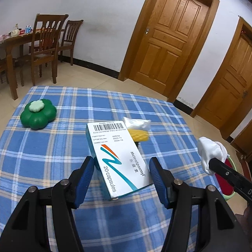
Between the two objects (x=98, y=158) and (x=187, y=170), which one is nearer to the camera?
(x=98, y=158)

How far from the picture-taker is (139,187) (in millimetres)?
100

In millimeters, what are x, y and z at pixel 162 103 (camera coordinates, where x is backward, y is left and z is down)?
(-460, -146, -90)

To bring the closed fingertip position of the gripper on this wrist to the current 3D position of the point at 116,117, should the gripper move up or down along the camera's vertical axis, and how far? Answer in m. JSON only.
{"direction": "up", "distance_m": 0.060}

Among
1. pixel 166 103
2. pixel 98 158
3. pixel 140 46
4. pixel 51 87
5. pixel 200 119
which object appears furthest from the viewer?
pixel 200 119

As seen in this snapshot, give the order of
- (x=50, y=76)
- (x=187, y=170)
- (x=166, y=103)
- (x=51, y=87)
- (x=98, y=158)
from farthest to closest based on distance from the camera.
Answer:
(x=50, y=76) → (x=166, y=103) → (x=51, y=87) → (x=187, y=170) → (x=98, y=158)

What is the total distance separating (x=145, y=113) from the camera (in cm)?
37.2

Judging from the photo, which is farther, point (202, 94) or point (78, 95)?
point (202, 94)

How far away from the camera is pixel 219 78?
1.250m

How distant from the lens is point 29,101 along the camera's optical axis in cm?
25.6

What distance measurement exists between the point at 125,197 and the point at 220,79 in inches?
77.99

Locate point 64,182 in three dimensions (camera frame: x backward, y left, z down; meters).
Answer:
(-0.070, 0.044, 0.040)

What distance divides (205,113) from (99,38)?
2239 millimetres

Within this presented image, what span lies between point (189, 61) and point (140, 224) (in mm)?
1807

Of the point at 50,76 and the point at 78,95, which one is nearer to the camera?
the point at 78,95

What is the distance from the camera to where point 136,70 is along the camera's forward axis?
1.889m

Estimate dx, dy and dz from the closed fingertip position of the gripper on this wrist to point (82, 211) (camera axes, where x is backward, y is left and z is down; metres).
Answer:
(-0.009, 0.063, 0.093)

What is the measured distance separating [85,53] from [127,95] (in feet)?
6.299

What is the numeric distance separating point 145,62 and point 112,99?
5.646 ft

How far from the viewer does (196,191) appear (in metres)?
0.066

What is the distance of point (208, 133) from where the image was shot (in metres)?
1.609

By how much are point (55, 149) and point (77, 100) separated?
0.170 m

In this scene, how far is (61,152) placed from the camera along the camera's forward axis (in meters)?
0.198

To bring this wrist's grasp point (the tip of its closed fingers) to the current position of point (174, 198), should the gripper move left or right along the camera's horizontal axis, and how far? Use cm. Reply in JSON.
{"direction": "right", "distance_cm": 3.6}

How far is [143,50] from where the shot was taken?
5.366 ft

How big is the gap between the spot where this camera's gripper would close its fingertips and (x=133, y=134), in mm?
76

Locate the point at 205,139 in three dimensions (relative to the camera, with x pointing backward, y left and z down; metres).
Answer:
(-0.162, -0.129, 0.021)
